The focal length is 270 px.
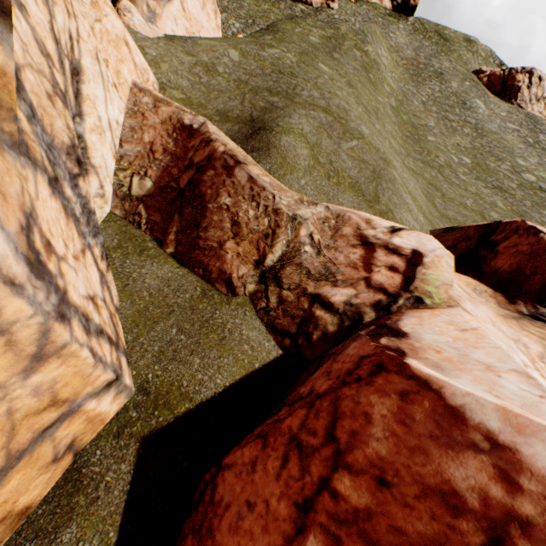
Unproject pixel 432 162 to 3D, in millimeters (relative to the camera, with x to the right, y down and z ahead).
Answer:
(12112, -8410, 20781)

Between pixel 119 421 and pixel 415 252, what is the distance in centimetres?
751

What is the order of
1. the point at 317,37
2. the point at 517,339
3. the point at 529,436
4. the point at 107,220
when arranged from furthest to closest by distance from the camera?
the point at 317,37 → the point at 107,220 → the point at 517,339 → the point at 529,436

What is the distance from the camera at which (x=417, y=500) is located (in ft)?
8.84

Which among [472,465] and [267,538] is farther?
[267,538]

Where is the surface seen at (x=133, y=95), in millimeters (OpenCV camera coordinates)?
(-5217, -6621, 10211)

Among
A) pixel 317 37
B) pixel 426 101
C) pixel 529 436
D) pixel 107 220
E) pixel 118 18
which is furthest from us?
pixel 426 101

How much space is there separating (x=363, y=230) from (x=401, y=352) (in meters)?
4.14

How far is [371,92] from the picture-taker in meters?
23.1

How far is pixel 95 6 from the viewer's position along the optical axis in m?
8.41

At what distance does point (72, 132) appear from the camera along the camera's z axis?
573cm

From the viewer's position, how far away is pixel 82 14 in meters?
7.73

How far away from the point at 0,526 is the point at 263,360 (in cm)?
442

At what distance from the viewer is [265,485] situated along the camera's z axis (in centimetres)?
357

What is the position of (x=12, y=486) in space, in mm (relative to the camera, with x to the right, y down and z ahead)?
(-3414, 2799, 3576)

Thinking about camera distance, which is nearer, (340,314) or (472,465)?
(472,465)

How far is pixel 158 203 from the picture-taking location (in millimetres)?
8570

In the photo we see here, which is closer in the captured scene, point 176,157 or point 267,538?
point 267,538

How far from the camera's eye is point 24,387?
3.32 meters

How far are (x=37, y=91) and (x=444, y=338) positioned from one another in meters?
8.16

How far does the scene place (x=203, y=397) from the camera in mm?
5340

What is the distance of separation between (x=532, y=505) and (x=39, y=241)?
600 centimetres

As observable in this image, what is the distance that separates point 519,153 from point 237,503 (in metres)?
37.9
